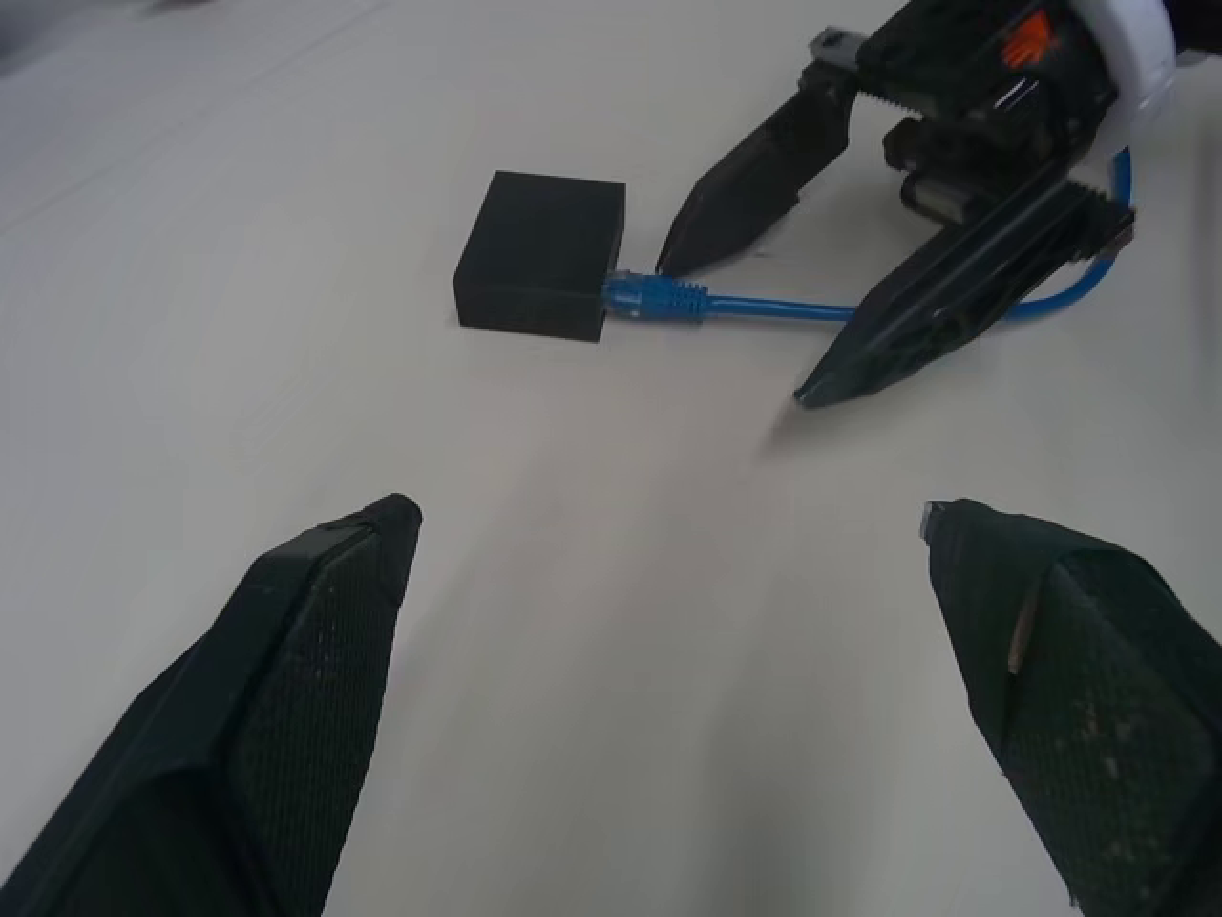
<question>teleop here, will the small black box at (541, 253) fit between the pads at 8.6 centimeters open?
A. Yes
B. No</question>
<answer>A</answer>
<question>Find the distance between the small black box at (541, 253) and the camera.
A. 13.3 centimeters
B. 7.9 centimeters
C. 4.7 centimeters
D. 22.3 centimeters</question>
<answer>D</answer>
